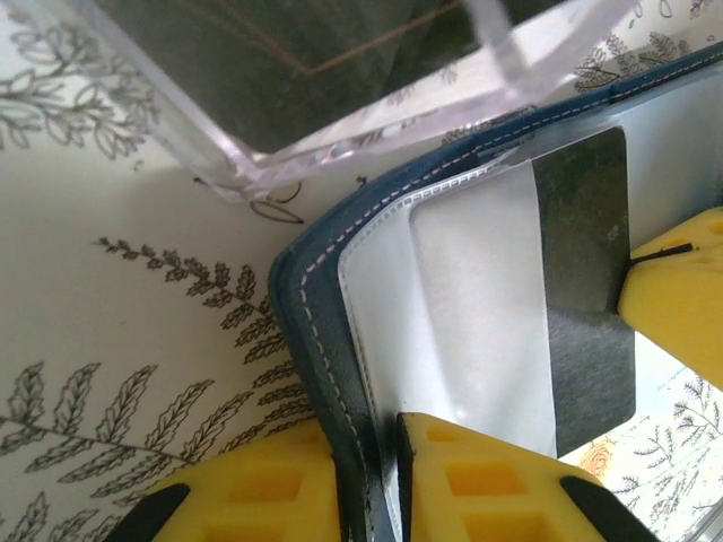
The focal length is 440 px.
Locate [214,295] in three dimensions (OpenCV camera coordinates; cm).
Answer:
(-2.5, 0.4, 7.3)

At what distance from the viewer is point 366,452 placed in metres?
0.08

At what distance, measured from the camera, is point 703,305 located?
9.3 centimetres

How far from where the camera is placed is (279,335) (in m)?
0.08

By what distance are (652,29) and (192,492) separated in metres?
0.15

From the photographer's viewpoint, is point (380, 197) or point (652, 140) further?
point (652, 140)

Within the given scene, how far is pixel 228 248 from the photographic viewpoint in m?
0.07

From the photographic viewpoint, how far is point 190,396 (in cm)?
7.5

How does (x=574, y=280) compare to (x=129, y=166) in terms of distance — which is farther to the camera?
(x=574, y=280)

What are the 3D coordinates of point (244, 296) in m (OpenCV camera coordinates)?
(-0.021, 0.004, 0.076)

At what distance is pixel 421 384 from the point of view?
92 mm

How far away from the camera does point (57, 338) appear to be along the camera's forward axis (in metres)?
0.06

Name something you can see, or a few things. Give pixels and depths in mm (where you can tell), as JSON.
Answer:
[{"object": "clear acrylic box", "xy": [339, 151]}, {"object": "floral bench", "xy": [124, 339], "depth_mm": 67}, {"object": "dark grey card", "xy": [588, 282], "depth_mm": 106}]

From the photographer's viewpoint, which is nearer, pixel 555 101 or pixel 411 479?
pixel 411 479

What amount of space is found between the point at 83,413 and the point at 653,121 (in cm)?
13.2

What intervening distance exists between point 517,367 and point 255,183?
0.07 meters

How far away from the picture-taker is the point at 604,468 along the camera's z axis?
0.560ft

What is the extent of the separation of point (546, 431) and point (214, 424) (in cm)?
8.7
